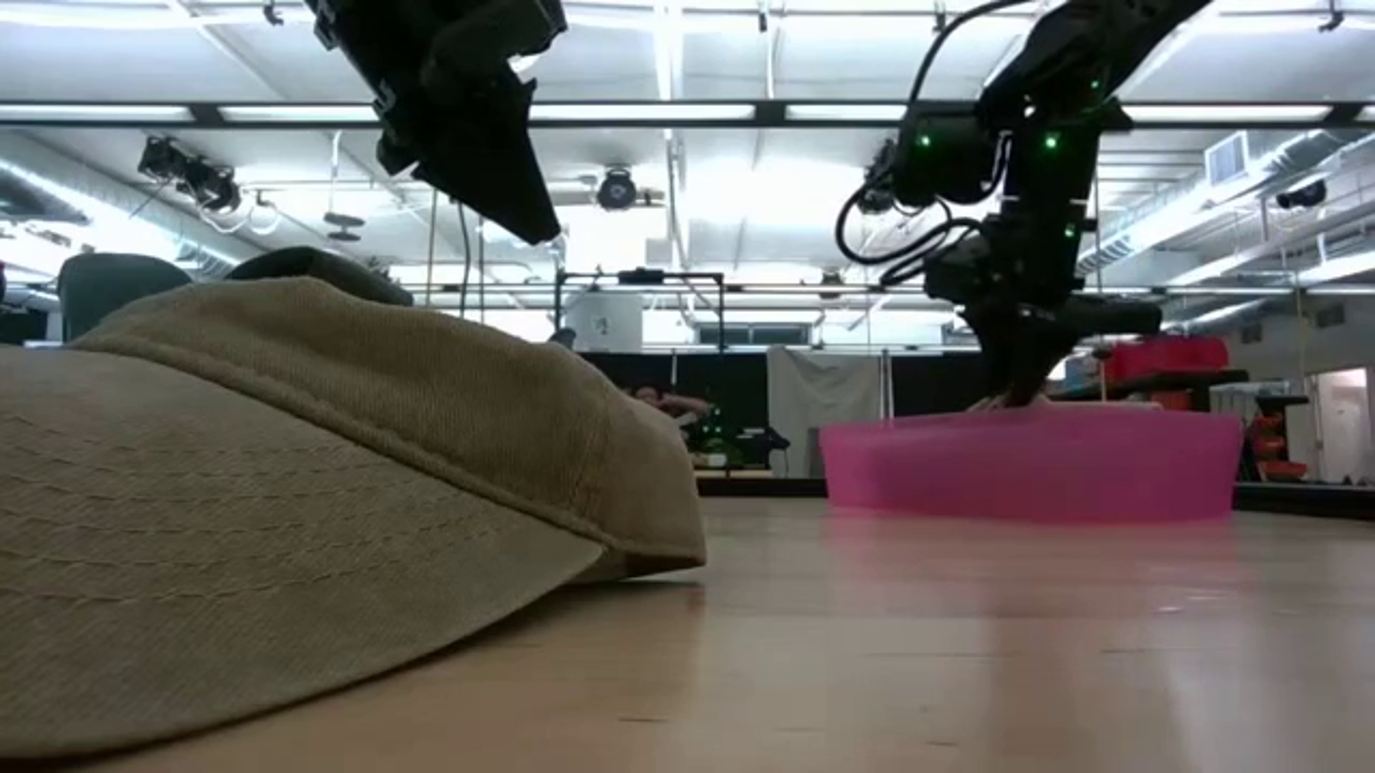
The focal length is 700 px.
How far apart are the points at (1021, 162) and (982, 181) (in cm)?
3.4
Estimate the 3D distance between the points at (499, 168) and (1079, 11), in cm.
39.3
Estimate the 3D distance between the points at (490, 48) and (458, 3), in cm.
7.8
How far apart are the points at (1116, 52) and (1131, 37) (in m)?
0.012
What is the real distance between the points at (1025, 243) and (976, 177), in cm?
6.7
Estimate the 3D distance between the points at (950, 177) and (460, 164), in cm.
34.6
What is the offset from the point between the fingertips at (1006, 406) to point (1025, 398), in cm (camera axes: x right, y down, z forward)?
0.7, -0.7, -1.7
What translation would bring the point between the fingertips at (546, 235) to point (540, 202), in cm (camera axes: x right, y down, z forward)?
0.1, -1.2, -2.3
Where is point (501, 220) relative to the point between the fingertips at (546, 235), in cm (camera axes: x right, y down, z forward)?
-2.5, -0.8, -0.2
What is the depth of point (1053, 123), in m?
0.468
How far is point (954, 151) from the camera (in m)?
0.498
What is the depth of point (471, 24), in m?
0.279
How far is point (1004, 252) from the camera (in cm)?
45.2
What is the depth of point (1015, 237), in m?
0.488
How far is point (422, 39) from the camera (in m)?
0.275
